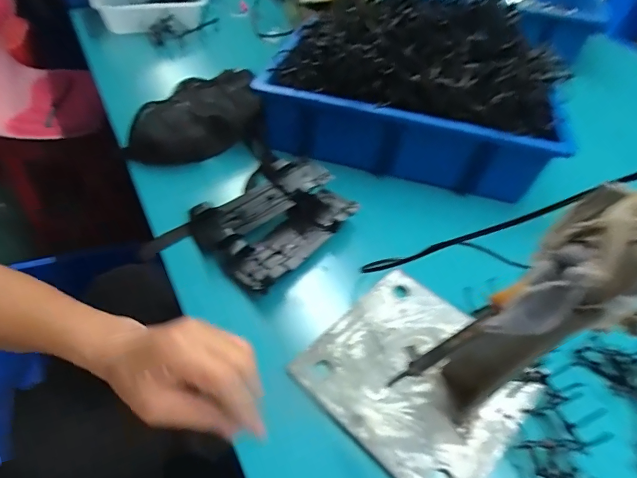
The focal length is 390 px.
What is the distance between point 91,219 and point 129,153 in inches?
21.12

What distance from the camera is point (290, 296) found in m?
0.467

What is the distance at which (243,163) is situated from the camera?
0.648 m

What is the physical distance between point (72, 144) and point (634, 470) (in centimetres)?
118.4

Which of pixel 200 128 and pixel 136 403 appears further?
pixel 200 128

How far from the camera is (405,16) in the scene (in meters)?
0.574

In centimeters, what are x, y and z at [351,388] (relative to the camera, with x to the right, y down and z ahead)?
(3.2, 15.0, 38.6)

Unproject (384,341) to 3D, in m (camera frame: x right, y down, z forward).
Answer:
(0.071, 0.113, 0.429)

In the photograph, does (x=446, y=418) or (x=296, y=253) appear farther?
(x=296, y=253)

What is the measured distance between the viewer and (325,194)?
0.558m

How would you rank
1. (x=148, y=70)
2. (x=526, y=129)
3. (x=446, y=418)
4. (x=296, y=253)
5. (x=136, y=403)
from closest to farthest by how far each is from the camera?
(x=136, y=403) → (x=446, y=418) → (x=296, y=253) → (x=526, y=129) → (x=148, y=70)

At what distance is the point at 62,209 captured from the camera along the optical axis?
95.2cm

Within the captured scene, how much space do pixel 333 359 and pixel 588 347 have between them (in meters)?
0.278

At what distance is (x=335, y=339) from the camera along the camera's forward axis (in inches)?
16.57

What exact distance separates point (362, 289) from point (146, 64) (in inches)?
34.40

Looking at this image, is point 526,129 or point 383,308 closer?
point 383,308

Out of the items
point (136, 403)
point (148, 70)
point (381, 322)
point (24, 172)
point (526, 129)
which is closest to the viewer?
point (136, 403)

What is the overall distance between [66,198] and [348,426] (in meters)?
0.934

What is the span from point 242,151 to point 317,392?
40.8 centimetres

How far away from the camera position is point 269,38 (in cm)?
94.3

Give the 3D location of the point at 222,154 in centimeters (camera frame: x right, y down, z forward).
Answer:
(-15.6, -13.6, 62.5)

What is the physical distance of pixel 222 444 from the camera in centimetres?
52.7

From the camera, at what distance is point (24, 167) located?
1.087 m
